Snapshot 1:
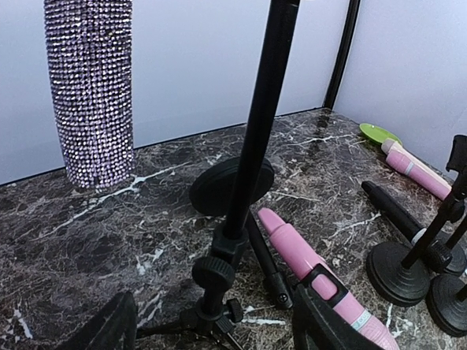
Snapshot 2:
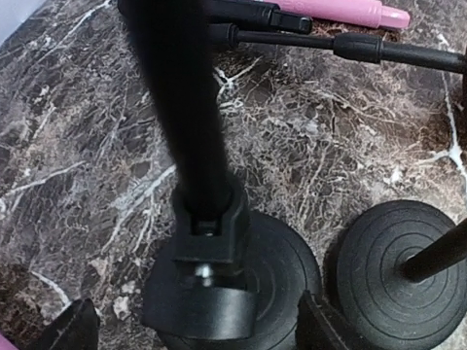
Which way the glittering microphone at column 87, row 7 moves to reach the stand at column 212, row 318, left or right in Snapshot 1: right.
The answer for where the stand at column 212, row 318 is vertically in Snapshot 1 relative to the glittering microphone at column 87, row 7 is down.
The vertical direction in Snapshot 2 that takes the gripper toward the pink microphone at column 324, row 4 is up.
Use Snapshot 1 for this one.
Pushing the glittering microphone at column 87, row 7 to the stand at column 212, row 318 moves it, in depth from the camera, farther
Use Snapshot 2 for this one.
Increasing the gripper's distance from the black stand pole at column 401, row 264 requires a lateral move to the left.
